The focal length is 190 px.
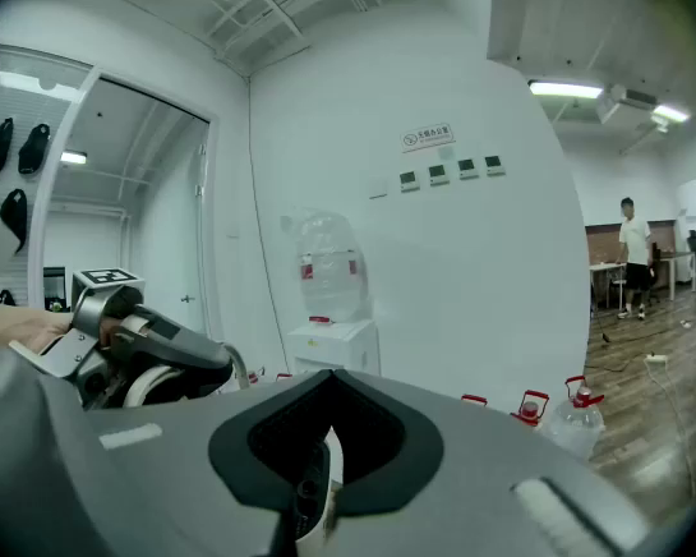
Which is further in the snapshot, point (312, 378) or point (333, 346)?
point (333, 346)

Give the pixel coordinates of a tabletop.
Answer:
[607, 266]

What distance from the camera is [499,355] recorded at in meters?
0.65

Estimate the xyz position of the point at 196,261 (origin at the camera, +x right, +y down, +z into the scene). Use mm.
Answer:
(-879, -102, 935)

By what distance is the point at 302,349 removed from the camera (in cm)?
68.6

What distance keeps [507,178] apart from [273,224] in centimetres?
115.9

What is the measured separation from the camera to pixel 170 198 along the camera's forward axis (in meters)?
1.00

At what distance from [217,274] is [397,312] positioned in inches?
39.90

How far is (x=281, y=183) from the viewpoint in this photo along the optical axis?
40.39 inches

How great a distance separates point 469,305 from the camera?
70.0 centimetres

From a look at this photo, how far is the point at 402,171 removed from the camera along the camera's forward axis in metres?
0.76

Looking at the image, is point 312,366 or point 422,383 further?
point 422,383

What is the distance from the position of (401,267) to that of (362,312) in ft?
0.89

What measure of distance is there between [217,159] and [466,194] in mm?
1397

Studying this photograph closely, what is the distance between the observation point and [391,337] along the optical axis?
2.764 ft

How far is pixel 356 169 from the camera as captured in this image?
844 mm

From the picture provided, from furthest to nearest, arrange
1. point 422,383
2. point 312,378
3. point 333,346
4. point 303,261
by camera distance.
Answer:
point 422,383, point 303,261, point 333,346, point 312,378

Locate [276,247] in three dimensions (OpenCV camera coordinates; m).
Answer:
(-0.404, -0.178, 1.041)
